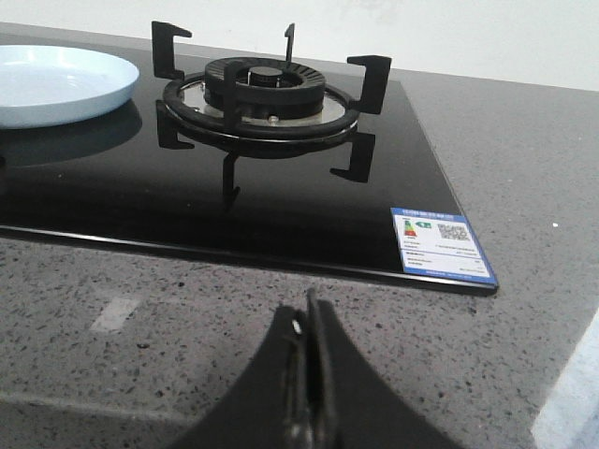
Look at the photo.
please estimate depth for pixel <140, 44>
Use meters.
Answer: 0.654 meters
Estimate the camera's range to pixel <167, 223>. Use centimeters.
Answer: 24.8 centimeters
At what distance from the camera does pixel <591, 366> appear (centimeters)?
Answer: 19.9 centimeters
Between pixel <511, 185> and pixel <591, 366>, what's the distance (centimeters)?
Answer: 18.4 centimeters
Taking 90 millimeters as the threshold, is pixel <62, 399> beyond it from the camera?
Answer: yes
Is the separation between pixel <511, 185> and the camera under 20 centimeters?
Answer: no
